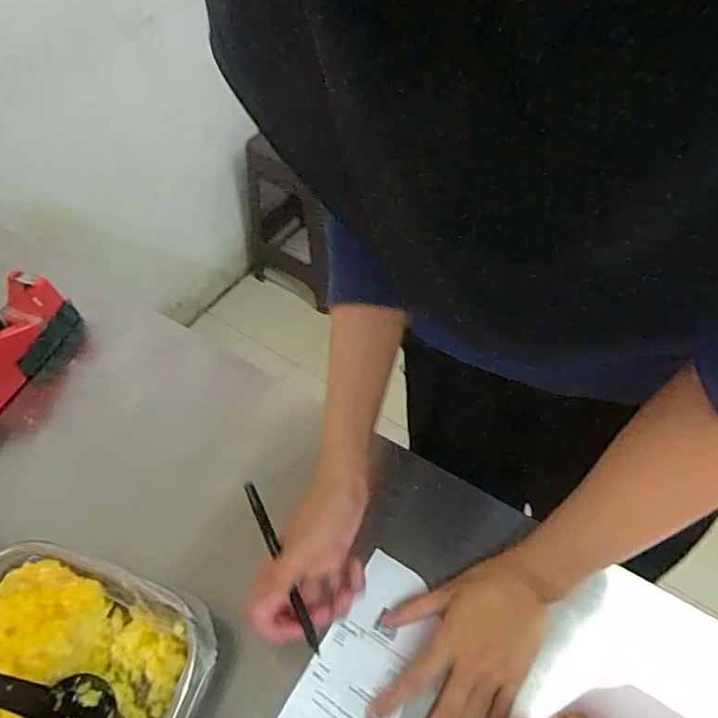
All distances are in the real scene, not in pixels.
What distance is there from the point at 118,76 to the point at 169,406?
85.1cm

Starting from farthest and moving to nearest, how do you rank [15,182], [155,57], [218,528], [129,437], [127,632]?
[218,528]
[129,437]
[155,57]
[15,182]
[127,632]

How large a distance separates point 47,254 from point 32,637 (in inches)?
35.61

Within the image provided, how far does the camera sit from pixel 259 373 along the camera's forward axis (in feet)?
5.88

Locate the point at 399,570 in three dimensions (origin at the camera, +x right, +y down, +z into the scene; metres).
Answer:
(0.035, 0.189, 0.483)

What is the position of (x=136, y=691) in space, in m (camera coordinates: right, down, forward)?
(-0.178, 0.264, 0.424)

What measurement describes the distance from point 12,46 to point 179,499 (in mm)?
1161

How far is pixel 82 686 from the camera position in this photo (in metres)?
0.41

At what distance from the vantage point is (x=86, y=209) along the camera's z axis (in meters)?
1.18

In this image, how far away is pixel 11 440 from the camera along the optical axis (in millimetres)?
637

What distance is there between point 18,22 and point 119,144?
0.28 meters

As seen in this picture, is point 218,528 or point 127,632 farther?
point 218,528

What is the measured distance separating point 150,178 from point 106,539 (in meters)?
0.92

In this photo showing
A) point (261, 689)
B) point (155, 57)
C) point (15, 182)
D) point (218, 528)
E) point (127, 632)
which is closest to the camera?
point (127, 632)

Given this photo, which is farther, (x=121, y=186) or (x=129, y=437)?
(x=129, y=437)

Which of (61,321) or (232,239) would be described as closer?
(61,321)

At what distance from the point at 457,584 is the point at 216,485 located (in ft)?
4.20

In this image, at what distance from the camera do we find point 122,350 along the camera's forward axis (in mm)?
1326

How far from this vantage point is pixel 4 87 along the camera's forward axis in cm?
96.8

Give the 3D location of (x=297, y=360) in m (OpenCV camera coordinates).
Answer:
(-0.210, 0.005, 1.766)

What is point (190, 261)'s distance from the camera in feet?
5.01

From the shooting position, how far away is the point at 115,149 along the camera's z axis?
1193 millimetres

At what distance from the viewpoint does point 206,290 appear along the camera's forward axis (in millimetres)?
1697
